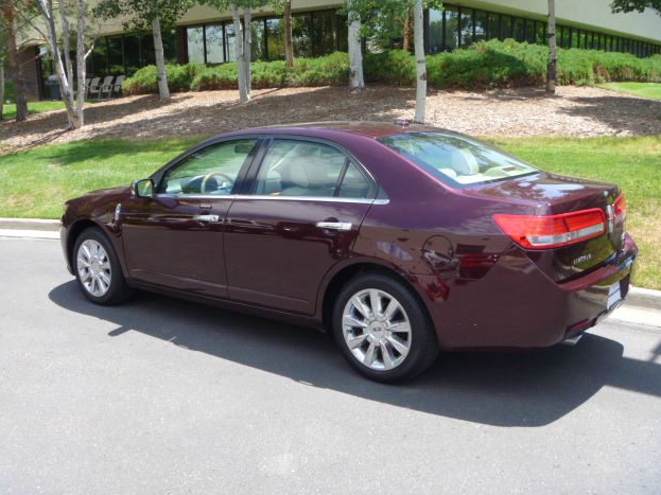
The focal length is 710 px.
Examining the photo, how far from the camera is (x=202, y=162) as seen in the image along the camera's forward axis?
5740 millimetres

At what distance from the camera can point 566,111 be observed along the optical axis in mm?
17580

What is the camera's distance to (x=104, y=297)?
250 inches

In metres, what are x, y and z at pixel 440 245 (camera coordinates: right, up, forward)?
(0.65, 0.01, 4.16)

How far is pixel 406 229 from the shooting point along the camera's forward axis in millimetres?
4284

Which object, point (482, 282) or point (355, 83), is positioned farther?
point (355, 83)

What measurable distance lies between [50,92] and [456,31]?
21349 mm

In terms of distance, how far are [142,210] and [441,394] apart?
2.94 meters

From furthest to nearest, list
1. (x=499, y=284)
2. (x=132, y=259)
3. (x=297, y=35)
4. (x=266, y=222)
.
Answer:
(x=297, y=35)
(x=132, y=259)
(x=266, y=222)
(x=499, y=284)

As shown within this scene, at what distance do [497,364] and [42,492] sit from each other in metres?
2.98

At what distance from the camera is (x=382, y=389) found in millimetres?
4520

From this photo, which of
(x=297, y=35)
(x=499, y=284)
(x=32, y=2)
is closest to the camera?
(x=499, y=284)

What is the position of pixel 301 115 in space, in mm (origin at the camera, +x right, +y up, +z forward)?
(-762, 3528, 18808)

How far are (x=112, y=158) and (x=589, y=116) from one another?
11.2 m

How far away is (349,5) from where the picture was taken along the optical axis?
17074mm

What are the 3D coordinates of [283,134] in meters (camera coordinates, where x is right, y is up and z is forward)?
(-0.34, 0.84, 5.22)

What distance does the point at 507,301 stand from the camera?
13.1ft

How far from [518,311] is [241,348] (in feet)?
7.37

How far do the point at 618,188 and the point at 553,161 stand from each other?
6881mm

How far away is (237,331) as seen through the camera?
577cm

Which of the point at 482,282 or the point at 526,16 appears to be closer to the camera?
the point at 482,282

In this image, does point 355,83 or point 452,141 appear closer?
point 452,141

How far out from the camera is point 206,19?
2934cm
